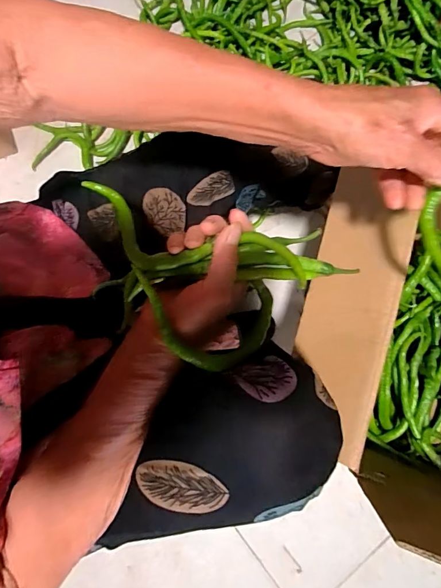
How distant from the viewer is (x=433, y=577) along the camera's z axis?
0.670 m

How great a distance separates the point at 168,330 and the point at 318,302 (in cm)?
21.3

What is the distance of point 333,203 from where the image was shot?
1.514 feet

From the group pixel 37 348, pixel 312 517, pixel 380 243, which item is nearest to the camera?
pixel 37 348

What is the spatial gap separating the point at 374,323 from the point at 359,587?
1.829ft

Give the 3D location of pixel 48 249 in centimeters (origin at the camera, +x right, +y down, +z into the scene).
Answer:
(-19.4, -5.9, 44.1)

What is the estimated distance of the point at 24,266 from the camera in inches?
16.40

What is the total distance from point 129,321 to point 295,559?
0.602 metres

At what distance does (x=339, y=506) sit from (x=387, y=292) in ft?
1.533

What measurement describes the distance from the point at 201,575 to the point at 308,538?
7.96 inches

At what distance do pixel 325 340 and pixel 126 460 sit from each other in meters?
0.233

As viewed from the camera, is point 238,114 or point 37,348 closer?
point 238,114

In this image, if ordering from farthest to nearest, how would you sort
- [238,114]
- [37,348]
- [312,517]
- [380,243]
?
1. [312,517]
2. [380,243]
3. [37,348]
4. [238,114]

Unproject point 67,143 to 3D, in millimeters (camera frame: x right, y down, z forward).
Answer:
(-327, -341, 805)

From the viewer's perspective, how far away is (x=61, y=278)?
43.0 centimetres

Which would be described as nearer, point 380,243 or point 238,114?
point 238,114

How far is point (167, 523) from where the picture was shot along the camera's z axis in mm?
335

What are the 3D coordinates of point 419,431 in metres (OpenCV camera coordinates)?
(0.272, 0.176, 0.524)

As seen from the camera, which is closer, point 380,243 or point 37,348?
point 37,348

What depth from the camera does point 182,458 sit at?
0.300 metres

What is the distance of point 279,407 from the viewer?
284 millimetres

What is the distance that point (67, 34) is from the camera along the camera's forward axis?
238mm

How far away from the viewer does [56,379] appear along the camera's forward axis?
393mm
